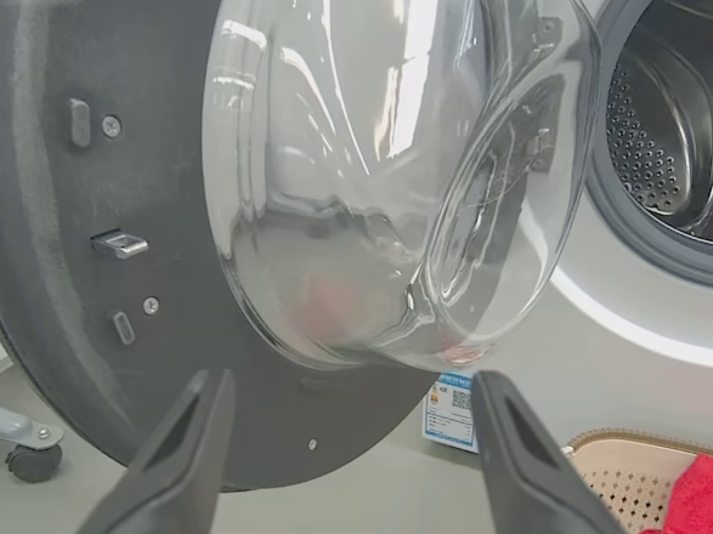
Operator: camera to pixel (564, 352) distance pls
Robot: 0.615 m
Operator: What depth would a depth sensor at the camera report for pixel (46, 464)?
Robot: 0.613 m
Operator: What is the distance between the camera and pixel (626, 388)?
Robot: 0.599 m
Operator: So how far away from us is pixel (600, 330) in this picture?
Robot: 0.604 m
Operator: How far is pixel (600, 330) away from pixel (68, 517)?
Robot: 0.577 m
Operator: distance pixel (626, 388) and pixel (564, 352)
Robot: 0.072 m
